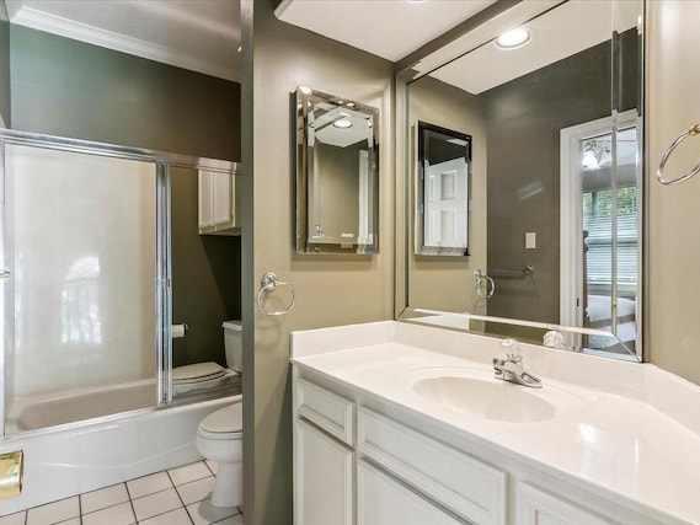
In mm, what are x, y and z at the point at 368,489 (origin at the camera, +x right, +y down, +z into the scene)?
(56, 694, 1207)

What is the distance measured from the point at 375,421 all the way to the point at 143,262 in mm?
2329

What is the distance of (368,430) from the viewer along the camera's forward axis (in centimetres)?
122

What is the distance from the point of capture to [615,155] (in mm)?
1195

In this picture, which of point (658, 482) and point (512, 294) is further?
point (512, 294)

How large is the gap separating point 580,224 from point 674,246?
0.32m

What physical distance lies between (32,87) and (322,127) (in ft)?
6.15

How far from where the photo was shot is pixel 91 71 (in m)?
2.43

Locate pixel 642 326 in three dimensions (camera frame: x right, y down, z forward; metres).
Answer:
(0.82, 0.18, 1.12)

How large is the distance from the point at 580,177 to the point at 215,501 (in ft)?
6.97

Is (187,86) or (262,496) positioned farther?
(187,86)

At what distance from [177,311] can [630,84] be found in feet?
9.55

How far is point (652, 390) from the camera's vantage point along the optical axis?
1.06 m

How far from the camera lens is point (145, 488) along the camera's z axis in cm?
212

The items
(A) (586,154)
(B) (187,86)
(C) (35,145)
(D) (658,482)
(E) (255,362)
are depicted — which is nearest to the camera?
(D) (658,482)

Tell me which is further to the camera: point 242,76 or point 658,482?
point 242,76

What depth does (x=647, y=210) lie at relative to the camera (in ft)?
3.65

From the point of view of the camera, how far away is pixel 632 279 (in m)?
1.15

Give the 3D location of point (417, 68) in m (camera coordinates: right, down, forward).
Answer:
(0.31, -0.89, 1.82)

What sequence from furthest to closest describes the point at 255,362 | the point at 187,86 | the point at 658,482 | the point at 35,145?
1. the point at 187,86
2. the point at 35,145
3. the point at 255,362
4. the point at 658,482

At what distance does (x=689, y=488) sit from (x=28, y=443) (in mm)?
2612

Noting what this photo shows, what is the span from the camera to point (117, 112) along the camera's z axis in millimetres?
2509

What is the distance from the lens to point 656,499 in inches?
25.2
